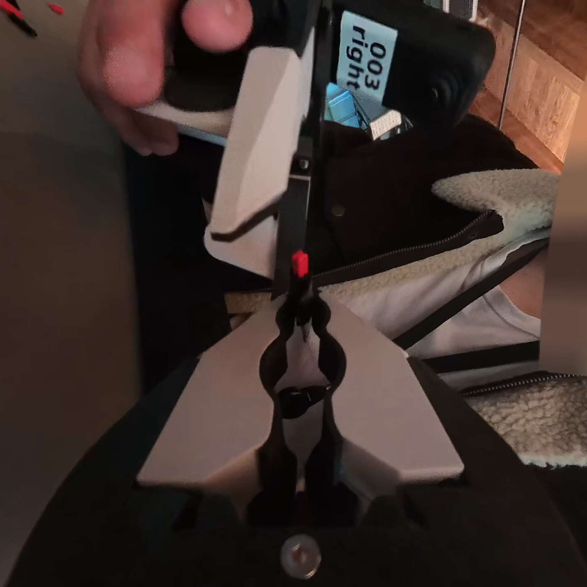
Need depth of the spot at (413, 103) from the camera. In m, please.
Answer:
0.193 meters
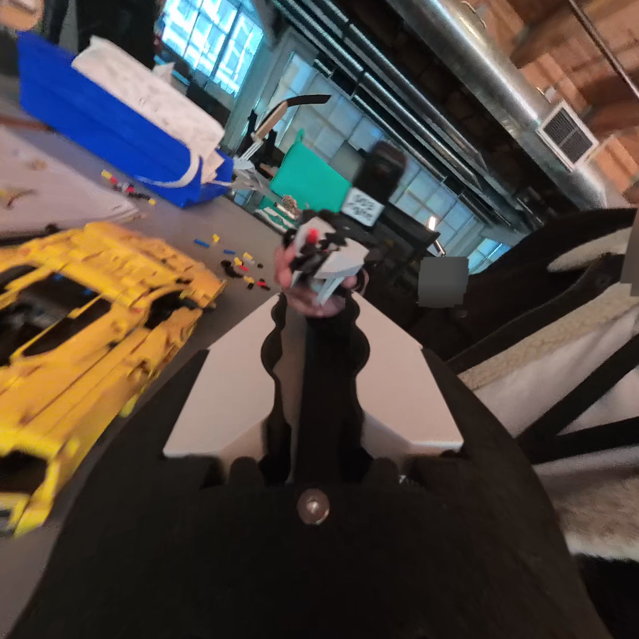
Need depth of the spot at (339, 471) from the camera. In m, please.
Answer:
0.225 meters
